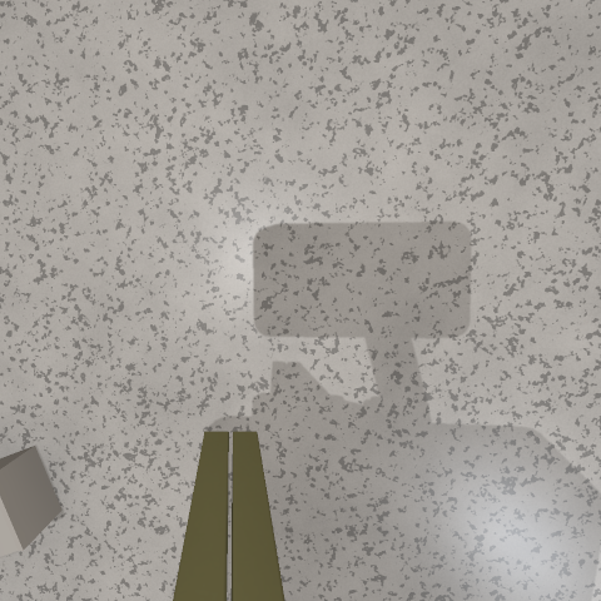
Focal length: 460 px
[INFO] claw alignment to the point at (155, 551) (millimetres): left: 36 / down: 105
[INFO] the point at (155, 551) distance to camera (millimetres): 206
